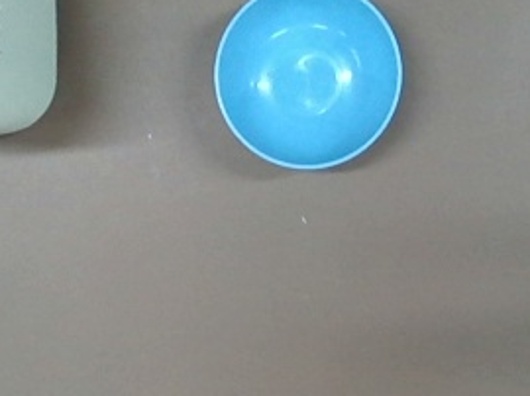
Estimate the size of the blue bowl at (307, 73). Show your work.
Real span: about 13.8 cm
Opposite edges: (241, 141), (375, 8)
Span in pixels = sqrt((375 - 241)^2 + (141 - 8)^2) = 189 px
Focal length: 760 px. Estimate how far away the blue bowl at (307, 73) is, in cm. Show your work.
Depth = focal length * real span / span in pixels = 760 * 13.8 / 189 = 55.5 cm
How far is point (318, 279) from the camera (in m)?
0.63
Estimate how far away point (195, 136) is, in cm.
61.7
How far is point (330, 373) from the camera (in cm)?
63.6
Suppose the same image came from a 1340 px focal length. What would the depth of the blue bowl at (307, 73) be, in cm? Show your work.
Depth = focal length * real span / span in pixels = 1340 * 13.8 / 189 = 97.8 cm
